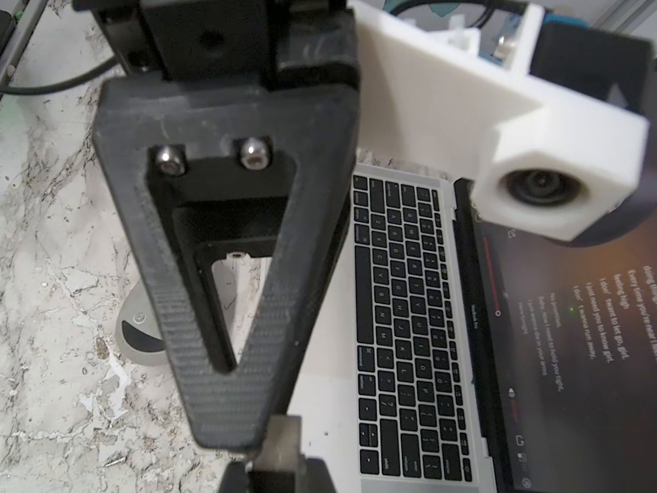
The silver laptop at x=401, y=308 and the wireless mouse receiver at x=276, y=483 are 0.321 m apart.
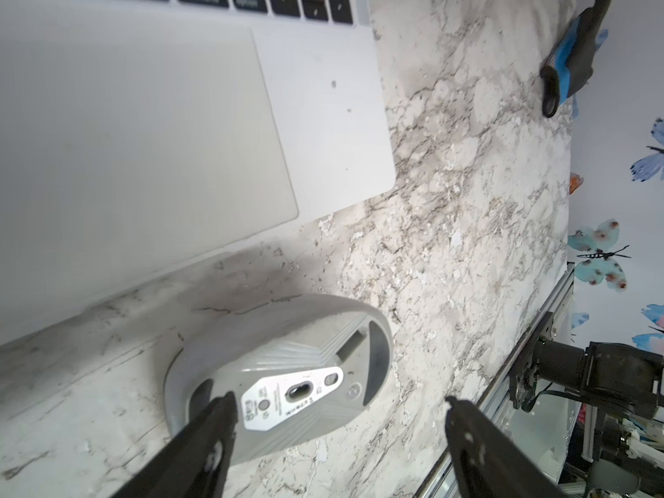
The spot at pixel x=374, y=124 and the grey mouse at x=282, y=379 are 0.152 m apart.
